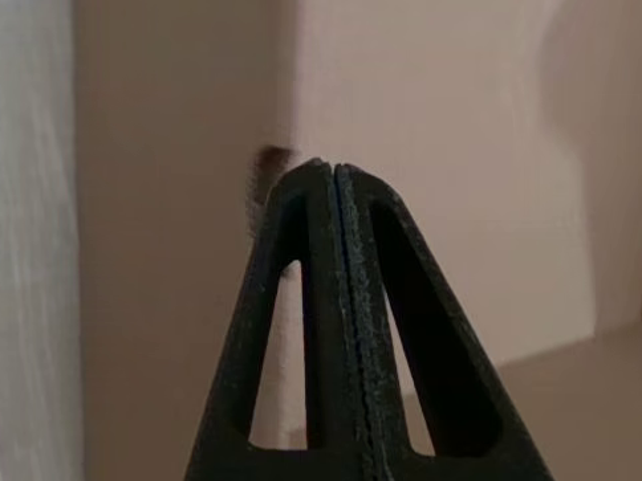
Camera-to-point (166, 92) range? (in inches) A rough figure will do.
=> approximately 8 inches
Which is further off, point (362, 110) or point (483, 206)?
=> point (483, 206)
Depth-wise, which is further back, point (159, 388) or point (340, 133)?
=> point (340, 133)
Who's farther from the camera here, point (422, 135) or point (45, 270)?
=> point (422, 135)
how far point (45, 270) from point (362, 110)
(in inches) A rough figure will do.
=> approximately 5 inches
